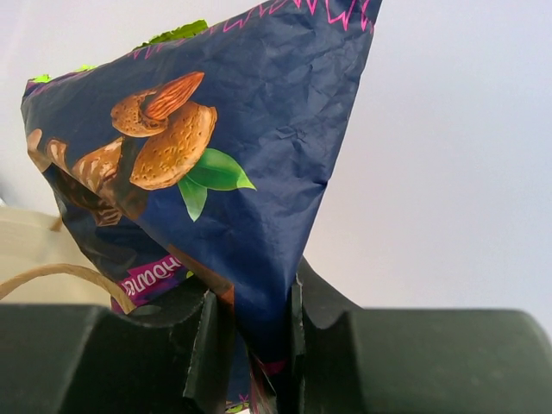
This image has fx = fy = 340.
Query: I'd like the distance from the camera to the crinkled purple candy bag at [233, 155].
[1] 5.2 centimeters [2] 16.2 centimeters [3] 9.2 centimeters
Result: 3
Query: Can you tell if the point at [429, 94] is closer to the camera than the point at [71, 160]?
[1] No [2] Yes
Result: 1
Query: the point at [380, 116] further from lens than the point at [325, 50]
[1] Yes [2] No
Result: 1
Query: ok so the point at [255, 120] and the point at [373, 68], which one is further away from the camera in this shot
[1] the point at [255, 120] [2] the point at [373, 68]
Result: 2
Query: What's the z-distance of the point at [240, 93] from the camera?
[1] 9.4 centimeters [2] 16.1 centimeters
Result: 1
